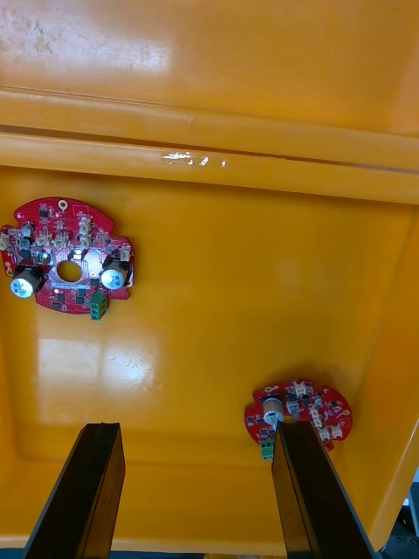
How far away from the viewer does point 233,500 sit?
0.301m

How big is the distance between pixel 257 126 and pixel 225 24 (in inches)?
3.41

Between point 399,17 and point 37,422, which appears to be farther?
point 37,422

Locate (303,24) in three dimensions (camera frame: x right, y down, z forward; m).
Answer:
(0.060, -0.145, 0.199)

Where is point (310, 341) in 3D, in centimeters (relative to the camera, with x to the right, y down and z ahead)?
(8.9, 5.8, 27.8)

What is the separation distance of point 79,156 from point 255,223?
12.5 centimetres

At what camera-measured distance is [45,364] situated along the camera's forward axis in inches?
11.11

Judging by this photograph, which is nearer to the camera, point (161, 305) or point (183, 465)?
point (161, 305)

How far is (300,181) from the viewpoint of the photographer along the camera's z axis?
0.557ft

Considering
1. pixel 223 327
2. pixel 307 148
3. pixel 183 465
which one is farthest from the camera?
pixel 183 465

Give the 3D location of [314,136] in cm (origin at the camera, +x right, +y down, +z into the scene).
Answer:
(5.4, -6.4, 16.2)

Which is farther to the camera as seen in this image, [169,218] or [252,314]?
[252,314]

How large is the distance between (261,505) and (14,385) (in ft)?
0.785

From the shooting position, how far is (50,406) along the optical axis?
11.79 inches

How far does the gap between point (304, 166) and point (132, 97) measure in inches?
4.61

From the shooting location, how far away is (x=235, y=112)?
216mm

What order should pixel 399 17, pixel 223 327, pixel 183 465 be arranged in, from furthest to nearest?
pixel 183 465
pixel 223 327
pixel 399 17

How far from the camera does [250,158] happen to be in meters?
0.165

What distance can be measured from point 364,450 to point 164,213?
0.838 feet

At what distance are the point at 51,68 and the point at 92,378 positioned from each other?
0.228m

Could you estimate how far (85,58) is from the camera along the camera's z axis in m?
0.202

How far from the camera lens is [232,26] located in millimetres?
199

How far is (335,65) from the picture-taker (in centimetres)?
20.8
